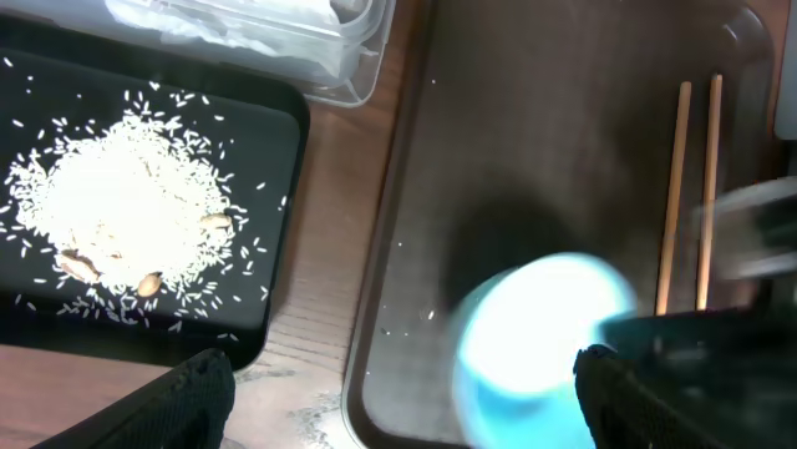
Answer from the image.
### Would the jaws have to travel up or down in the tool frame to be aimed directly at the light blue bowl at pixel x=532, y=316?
down

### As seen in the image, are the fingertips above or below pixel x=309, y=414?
above

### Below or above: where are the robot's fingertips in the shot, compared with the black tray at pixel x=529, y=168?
below

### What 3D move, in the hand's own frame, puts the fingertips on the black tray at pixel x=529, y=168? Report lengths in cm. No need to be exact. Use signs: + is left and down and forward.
(-10, 3, 24)

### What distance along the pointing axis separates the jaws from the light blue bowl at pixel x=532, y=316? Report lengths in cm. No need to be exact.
14

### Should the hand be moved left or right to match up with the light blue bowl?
right

